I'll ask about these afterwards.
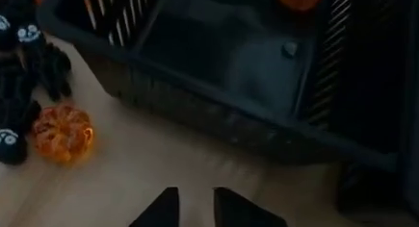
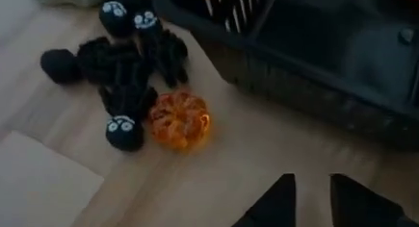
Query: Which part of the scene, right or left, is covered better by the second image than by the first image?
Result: Left.
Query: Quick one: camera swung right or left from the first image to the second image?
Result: Left.
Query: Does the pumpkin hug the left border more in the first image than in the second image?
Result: Yes.
